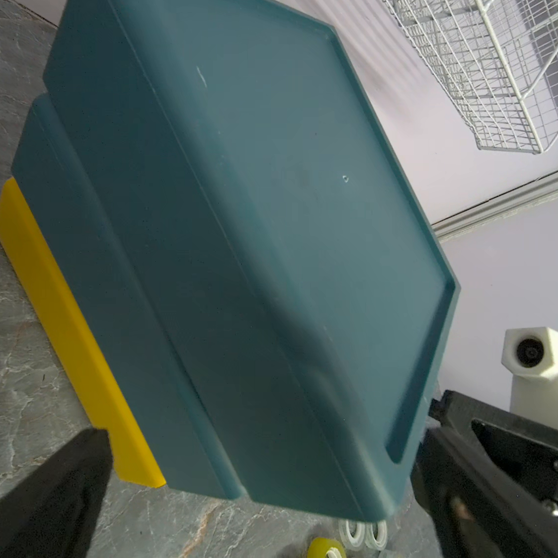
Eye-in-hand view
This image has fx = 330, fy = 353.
Is the yellow block @ (16,227) leftward or rightward of the gripper?
For the yellow block @ (16,227), it's left.
would 10 inches of forward travel leave the gripper short of the yellow block @ (16,227)
no
In the wrist image, what vertical offset does the yellow block @ (16,227) have from the end effector's pointing axis, in inches?
Offset is 0.3 inches up.
